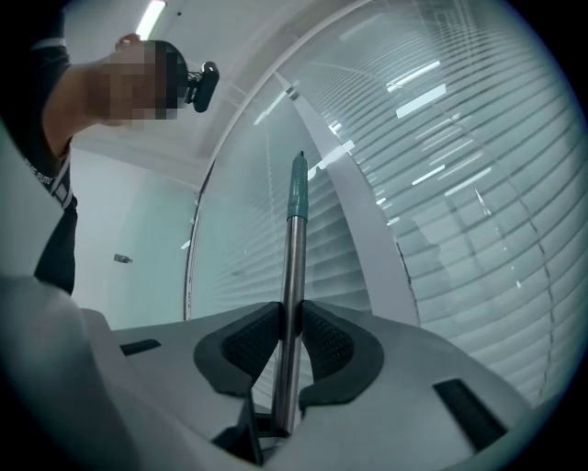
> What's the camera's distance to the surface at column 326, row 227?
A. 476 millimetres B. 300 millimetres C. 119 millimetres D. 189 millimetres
D
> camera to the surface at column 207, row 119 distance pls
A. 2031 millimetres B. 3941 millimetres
A
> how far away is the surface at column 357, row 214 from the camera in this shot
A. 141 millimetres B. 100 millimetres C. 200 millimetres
A
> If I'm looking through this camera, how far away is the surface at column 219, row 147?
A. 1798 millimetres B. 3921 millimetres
A
